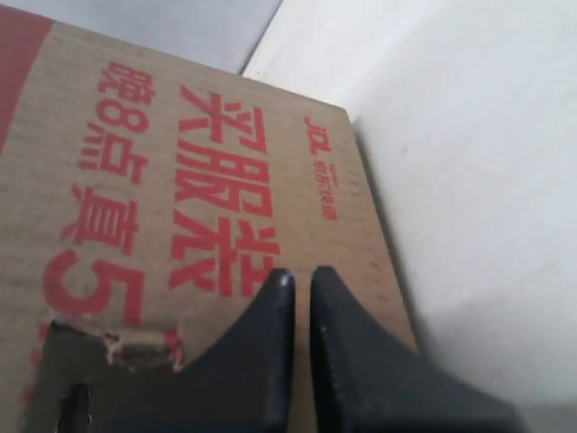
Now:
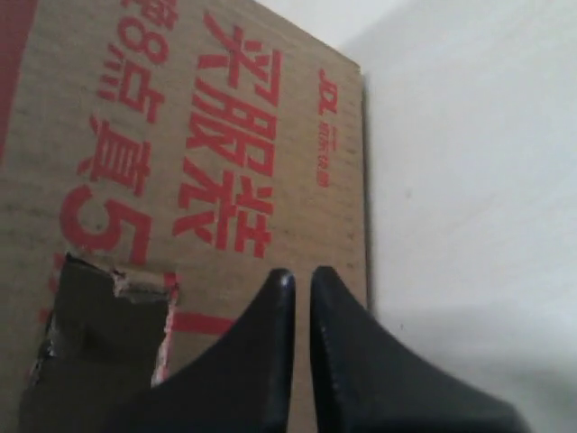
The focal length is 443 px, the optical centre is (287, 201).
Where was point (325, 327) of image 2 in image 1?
on the gripper
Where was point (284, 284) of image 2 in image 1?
on the gripper
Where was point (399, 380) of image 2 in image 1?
on the gripper
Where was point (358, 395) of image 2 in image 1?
on the gripper
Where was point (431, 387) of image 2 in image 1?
on the gripper
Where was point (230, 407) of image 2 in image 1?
on the gripper
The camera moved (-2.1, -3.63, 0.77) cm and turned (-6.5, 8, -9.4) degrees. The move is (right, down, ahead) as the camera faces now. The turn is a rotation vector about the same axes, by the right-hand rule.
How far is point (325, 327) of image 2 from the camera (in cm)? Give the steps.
Same point in image 1: it moves with the camera, so can't triangulate
Depth by eye ≈ 8.9 cm
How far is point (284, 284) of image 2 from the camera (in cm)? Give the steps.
Same point in image 1: it moves with the camera, so can't triangulate
Depth by eye ≈ 10.4 cm
